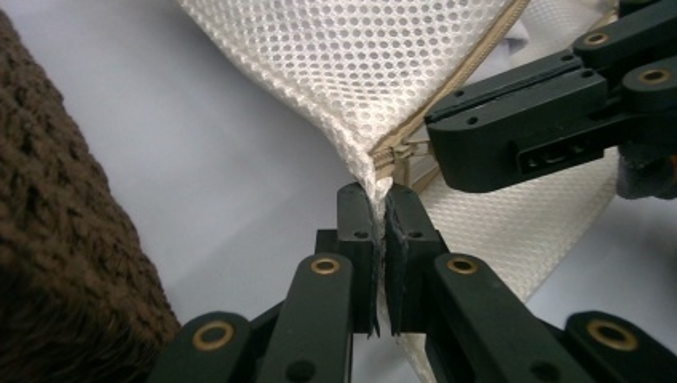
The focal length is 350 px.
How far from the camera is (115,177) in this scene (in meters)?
0.153

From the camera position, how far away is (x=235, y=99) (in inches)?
7.38

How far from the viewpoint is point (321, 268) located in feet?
0.231

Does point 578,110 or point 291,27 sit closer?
point 578,110

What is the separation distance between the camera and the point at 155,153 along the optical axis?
0.162 metres

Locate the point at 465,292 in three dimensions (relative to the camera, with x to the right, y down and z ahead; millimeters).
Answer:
(22, 18, 60)

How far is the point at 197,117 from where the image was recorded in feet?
0.583

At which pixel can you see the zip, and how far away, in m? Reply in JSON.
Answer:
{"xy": [465, 71], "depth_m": 0.104}

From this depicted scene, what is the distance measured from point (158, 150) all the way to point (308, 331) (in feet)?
0.467

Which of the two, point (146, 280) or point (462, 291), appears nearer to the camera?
point (462, 291)

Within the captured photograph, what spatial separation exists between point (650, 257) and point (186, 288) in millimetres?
205

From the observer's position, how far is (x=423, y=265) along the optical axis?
0.075m

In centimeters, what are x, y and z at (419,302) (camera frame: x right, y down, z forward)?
(1.8, 2.4, 7.6)

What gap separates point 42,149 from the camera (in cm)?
8.5

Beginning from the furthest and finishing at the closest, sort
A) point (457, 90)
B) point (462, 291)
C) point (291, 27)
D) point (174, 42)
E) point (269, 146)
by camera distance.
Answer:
1. point (174, 42)
2. point (269, 146)
3. point (291, 27)
4. point (457, 90)
5. point (462, 291)

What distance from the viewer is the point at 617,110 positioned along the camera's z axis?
0.257ft

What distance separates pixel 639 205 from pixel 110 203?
0.243m
